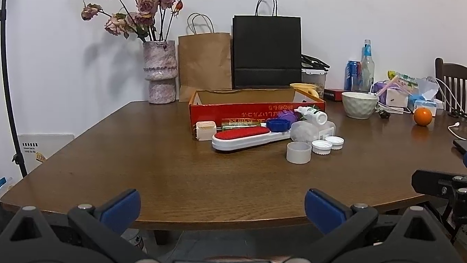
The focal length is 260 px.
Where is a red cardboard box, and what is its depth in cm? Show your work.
Location: (260, 104)
Edge pixels: (189, 109), (325, 105)
Span in pixels = √((325 − 189)² + (109 − 105)²) = 136 px
Actual span ≈ 32.8 cm
Depth = focal length × actual span ÷ span in pixels = 260 × 32.8 ÷ 136 = 62.7 cm
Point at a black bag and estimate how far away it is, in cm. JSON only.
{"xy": [265, 53], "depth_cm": 91.3}
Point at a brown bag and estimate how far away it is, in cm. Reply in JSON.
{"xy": [204, 55], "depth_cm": 96.7}
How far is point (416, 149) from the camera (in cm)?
46.7
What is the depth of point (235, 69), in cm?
93.4
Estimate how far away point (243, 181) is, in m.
0.390
